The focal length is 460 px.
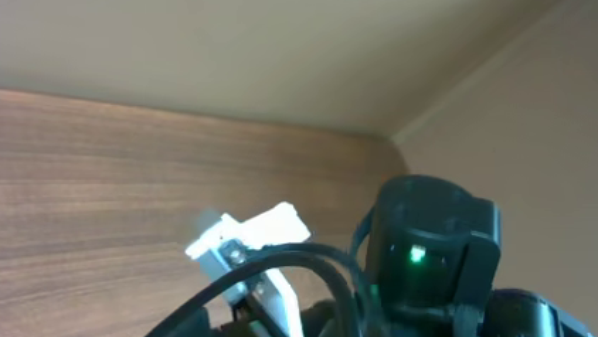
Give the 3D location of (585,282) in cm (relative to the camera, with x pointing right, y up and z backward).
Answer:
(56.7, -22.6, -83.7)

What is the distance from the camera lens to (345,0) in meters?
0.71

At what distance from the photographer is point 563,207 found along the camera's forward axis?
0.87 m

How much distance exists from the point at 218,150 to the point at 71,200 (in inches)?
9.84

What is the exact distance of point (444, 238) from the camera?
215 millimetres

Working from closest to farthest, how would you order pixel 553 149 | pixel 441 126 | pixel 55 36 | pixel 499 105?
pixel 55 36, pixel 553 149, pixel 499 105, pixel 441 126

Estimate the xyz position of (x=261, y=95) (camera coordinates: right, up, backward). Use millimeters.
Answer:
(-64, 131, -847)

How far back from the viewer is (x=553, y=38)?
90.2cm

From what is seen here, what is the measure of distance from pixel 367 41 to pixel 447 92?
34.8cm

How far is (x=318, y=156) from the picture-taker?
94.4 centimetres

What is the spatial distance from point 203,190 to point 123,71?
0.657 ft

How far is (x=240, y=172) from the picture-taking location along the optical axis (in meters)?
0.79

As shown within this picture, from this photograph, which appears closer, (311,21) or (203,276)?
(203,276)

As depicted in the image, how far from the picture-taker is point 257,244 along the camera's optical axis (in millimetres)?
226

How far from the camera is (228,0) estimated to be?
635mm

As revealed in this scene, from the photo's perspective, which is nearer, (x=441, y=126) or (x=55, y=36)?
(x=55, y=36)

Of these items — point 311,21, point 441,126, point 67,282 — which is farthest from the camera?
point 441,126

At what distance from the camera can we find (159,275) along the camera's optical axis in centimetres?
60.0

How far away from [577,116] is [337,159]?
19.56 inches

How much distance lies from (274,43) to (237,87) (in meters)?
0.11

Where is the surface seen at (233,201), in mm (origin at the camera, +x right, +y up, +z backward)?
(-100, -52, -739)

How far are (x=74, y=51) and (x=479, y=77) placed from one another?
80.5 cm

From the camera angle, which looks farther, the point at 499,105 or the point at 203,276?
the point at 499,105
